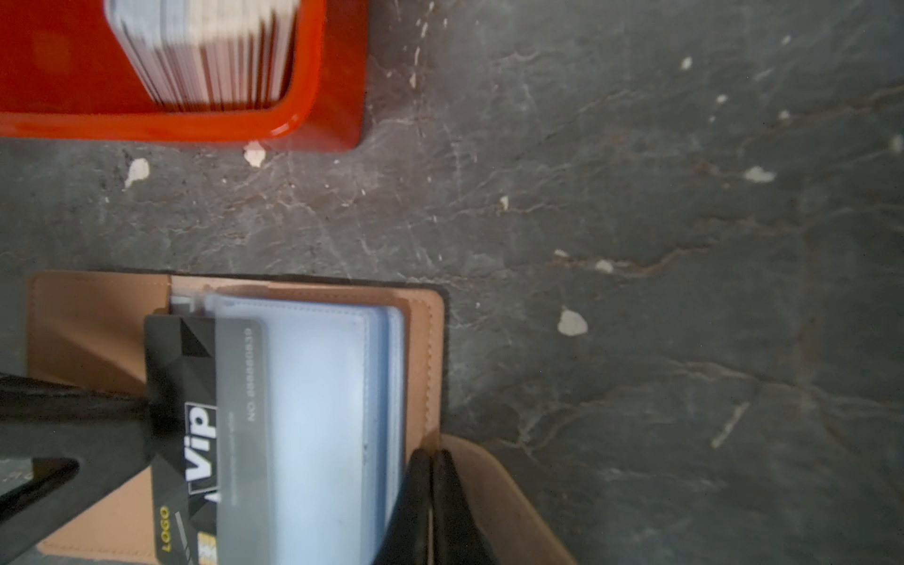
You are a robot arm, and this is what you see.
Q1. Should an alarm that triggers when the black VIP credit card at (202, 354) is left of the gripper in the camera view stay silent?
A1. no

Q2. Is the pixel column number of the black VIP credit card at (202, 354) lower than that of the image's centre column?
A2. yes

